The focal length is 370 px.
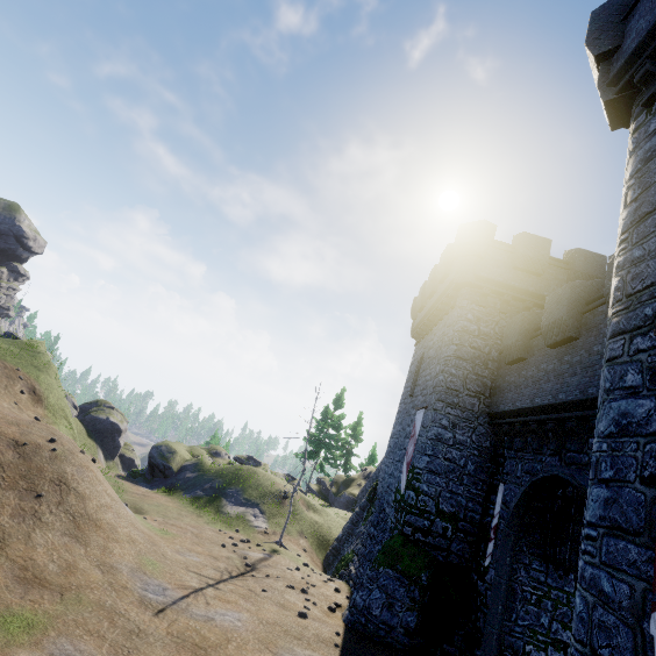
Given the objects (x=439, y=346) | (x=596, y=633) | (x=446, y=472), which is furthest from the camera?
(x=439, y=346)

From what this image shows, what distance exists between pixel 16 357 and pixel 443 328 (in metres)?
23.9

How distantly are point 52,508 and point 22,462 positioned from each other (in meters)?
2.08

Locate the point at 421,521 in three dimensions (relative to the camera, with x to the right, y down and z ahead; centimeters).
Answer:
(368, 751, 1473)

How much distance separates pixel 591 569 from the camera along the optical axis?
5.09 metres

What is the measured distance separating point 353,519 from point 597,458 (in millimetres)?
20575

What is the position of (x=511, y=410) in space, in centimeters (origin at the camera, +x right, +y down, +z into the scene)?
(677, 299, 1372)

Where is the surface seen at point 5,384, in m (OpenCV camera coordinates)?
(-15.85, 2.73, 18.67)

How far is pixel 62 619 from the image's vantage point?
8.44 m

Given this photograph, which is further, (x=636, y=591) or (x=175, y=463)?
(x=175, y=463)

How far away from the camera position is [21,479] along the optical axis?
1193cm

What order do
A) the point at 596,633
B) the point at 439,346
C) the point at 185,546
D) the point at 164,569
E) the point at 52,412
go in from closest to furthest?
the point at 596,633 < the point at 164,569 < the point at 185,546 < the point at 439,346 < the point at 52,412

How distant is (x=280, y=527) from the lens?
2284 cm

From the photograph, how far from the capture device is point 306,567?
727 inches

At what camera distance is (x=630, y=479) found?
488 centimetres

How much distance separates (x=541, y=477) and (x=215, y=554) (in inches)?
527

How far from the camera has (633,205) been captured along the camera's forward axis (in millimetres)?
6589

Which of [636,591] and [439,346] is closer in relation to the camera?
[636,591]

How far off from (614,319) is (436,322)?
15.0 metres

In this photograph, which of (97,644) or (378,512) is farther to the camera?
(378,512)

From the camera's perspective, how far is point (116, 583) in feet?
34.5

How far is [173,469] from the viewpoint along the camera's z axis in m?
29.9

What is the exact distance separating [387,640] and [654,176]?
48.0ft
